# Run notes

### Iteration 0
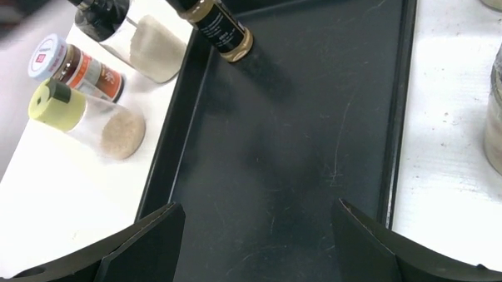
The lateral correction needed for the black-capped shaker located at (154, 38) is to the left.

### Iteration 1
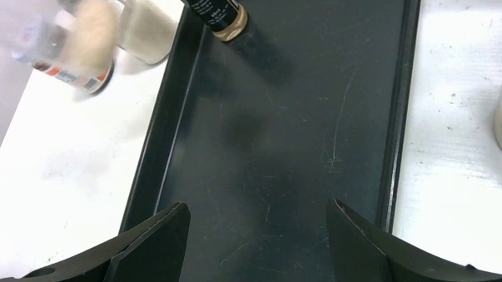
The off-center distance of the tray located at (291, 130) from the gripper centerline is 25 millimeters to the right.
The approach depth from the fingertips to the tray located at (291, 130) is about 115 millimeters.
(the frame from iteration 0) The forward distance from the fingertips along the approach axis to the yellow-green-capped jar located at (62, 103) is 175 millimeters.
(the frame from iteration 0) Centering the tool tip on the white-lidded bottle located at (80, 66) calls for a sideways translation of 227 millimeters to the left.
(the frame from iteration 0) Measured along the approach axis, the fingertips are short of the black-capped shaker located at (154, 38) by 261 millimeters.
